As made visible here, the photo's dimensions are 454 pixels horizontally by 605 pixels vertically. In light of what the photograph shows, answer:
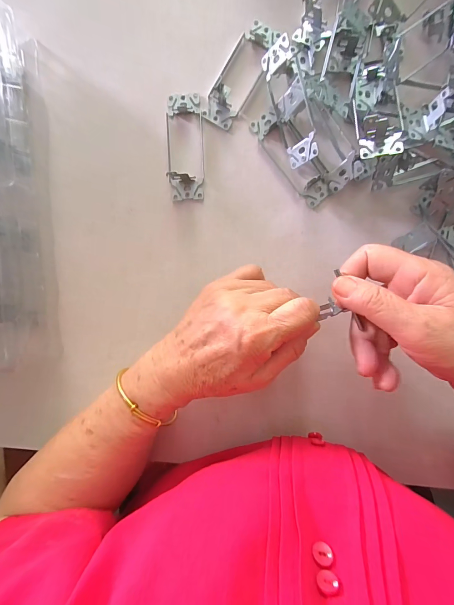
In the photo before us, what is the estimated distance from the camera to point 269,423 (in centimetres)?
31.1

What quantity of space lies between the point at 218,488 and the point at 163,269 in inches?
8.08

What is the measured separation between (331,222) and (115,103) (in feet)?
0.843

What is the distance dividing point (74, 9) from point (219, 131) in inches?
8.16

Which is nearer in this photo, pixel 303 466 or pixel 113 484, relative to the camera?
pixel 303 466

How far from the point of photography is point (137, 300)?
0.314 meters

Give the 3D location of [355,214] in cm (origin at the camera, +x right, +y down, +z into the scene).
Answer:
(12.8, -8.8, 29.5)

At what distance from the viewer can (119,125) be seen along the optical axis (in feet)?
1.017

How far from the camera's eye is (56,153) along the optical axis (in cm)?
31.4

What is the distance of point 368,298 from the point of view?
204 mm

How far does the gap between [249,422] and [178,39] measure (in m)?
0.408

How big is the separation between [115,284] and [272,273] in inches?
6.60

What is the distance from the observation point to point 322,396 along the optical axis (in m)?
0.305

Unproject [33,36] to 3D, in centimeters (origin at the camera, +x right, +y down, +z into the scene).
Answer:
(-20.2, -27.8, 30.8)

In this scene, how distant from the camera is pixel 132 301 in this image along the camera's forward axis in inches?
12.39

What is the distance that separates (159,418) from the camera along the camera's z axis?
251 mm

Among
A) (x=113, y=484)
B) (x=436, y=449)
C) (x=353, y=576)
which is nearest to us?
(x=353, y=576)

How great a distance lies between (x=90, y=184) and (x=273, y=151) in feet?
0.640

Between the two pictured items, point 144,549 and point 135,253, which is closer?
point 144,549

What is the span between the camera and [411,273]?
20.4cm

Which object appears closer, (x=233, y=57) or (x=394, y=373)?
(x=394, y=373)

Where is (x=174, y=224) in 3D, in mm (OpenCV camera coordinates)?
(-56, -82, 311)

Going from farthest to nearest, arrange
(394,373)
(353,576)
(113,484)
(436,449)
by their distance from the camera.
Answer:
(436,449)
(113,484)
(394,373)
(353,576)
